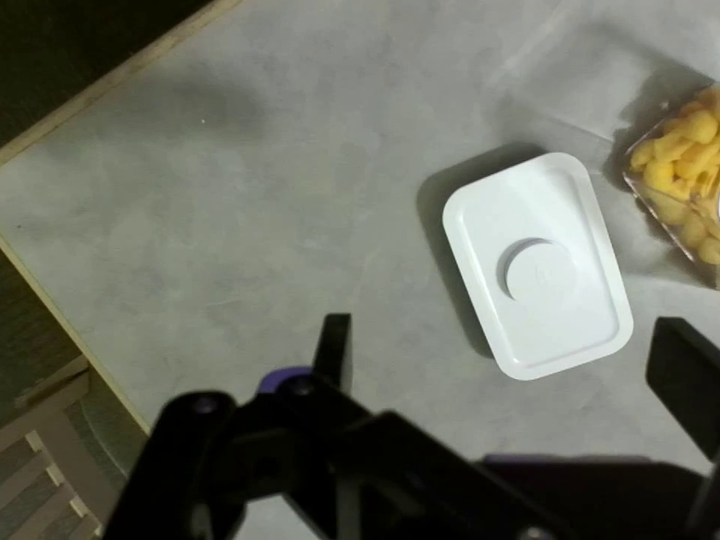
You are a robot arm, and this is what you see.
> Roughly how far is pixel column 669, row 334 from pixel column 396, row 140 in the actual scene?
Approximately 293 mm
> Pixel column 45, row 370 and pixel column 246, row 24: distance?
Approximately 1321 mm
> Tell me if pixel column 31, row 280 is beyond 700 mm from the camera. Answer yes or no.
No
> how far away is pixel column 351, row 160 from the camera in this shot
Approximately 416 mm
